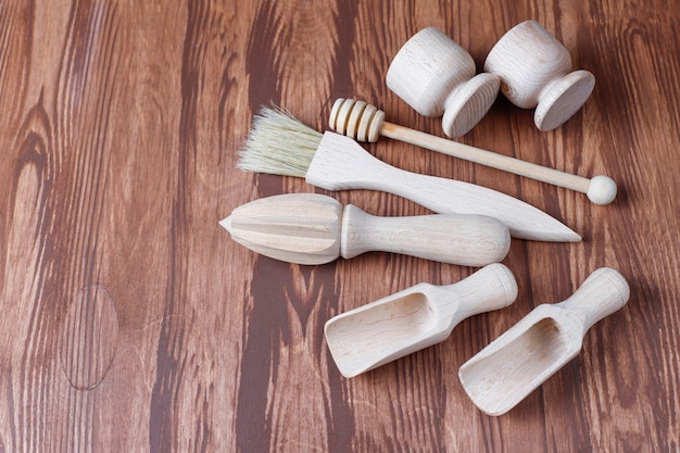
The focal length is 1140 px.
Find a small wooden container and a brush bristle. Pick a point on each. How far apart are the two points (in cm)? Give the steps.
Small wooden container: at (539, 74), depth ≈ 62.4 cm
Brush bristle: at (278, 145), depth ≈ 65.3 cm
Offset across the image ≈ 14.8 cm
Depth offset = 65.3 - 62.4 = 2.9 cm
Distance = √(offset across the image² + depth offset²) = √(14.8² + 2.9²) = 15.1 cm
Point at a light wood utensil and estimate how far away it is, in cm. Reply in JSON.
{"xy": [374, 174], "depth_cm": 63.8}
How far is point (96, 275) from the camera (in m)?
0.632
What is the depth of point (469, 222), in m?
0.596
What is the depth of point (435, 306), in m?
0.578
